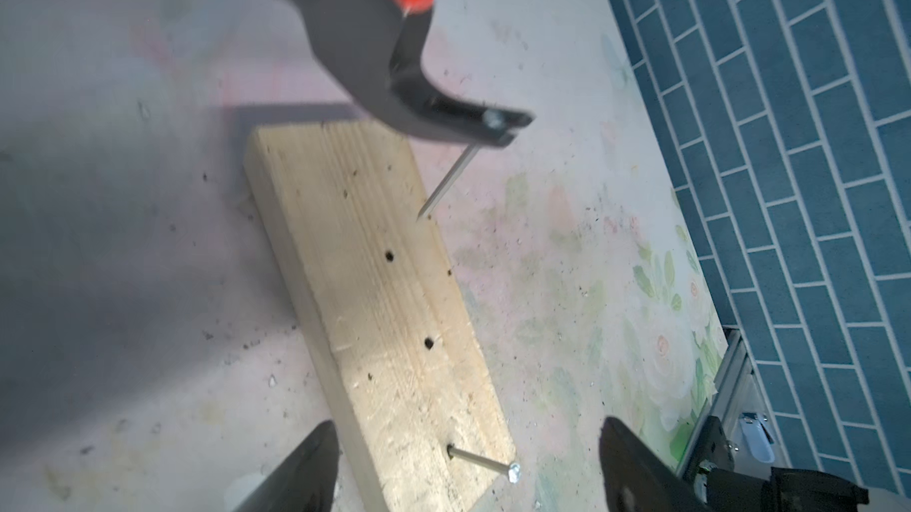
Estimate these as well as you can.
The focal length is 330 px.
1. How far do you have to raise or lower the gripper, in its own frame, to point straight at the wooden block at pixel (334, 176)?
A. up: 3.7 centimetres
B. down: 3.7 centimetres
A. up: 3.7 centimetres
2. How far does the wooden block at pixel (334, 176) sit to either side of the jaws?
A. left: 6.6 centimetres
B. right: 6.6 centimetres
A. left: 6.6 centimetres
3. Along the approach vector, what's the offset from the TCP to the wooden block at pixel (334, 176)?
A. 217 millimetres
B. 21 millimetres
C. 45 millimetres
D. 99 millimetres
D. 99 millimetres
